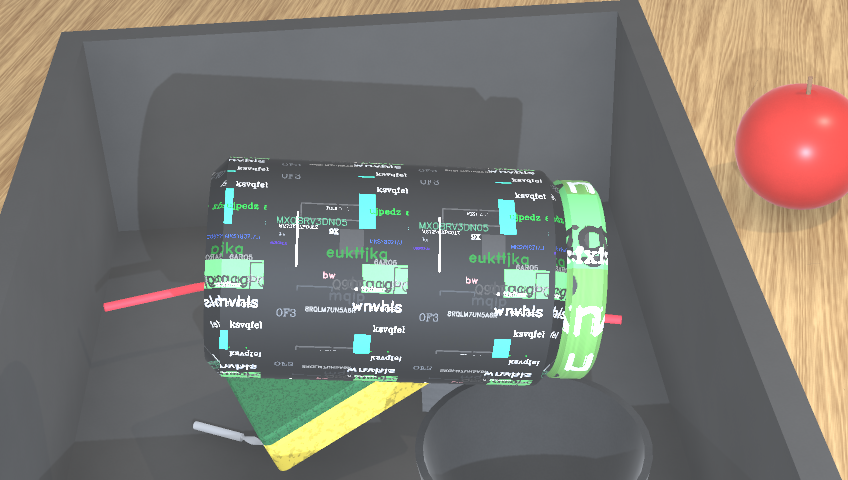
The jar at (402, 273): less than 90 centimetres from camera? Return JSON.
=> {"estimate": true}
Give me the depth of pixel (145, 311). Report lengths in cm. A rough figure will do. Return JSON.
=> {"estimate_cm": 74}
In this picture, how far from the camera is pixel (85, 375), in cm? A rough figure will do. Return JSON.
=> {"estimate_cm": 69}
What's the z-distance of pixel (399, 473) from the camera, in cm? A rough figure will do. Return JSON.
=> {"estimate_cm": 63}
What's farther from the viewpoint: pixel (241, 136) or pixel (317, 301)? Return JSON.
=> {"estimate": "pixel (241, 136)"}
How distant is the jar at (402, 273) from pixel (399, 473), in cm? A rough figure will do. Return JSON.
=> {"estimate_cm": 16}
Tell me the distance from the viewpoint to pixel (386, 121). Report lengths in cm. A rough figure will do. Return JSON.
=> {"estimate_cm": 77}
